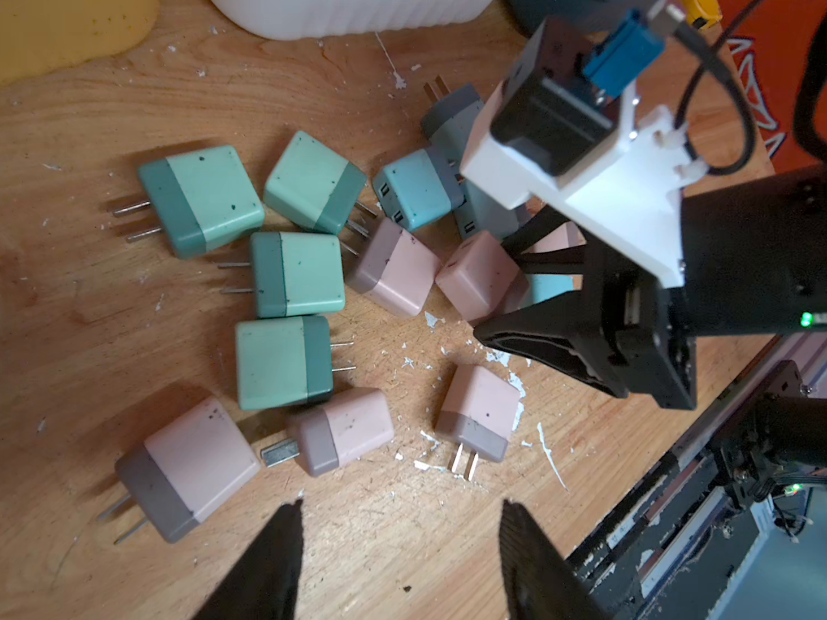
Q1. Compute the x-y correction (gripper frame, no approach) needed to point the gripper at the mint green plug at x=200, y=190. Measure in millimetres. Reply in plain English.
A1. To line the gripper up with the mint green plug at x=200, y=190 in its own frame, it should move 94mm to the left and 52mm up.

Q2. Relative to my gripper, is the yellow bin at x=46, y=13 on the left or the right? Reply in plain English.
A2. The yellow bin at x=46, y=13 lies to the gripper's left.

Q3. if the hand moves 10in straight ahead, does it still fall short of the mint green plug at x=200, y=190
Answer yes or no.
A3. No

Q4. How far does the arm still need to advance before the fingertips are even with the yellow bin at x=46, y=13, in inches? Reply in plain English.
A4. Moving straight along its axis, the tool tip reaches the level of the yellow bin at x=46, y=13 after 4.7in.

